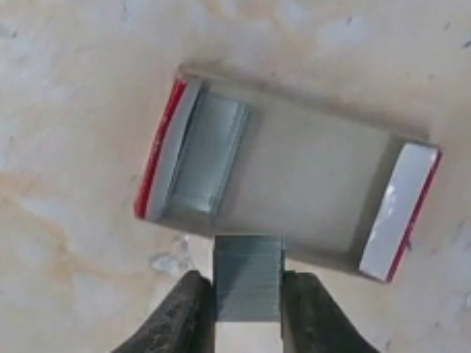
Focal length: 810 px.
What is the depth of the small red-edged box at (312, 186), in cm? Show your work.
Actual size ≈ 6.7 cm
Opposite edges: (156, 139), (415, 217)
Size in the image = √((415 - 156)² + (217 - 139)²) = 270 px
Depth = focal length · actual size / size in the image = 810 · 6.7 / 270 = 20.1 cm
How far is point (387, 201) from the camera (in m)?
0.203
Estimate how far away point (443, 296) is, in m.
0.223
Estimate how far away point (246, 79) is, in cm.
19.8
